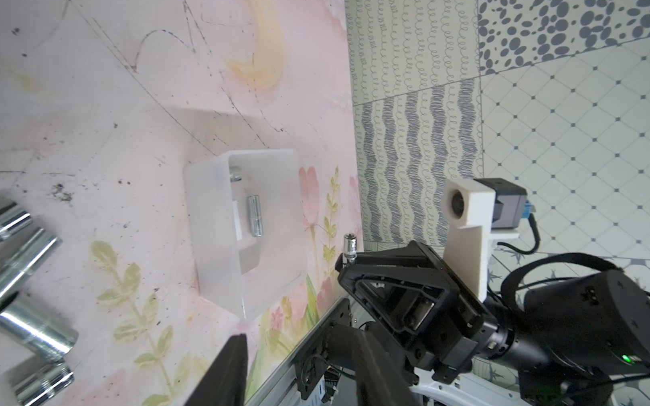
the point at 221,322 further than 10cm from cam
A: Yes B: No
A
the point at 509,141 further than 50cm from cam
A: No B: Yes
B
the point at 312,275 further than 30cm from cam
A: Yes B: No
A
the point at 142,117 further than 18cm from cam
A: Yes B: No
A
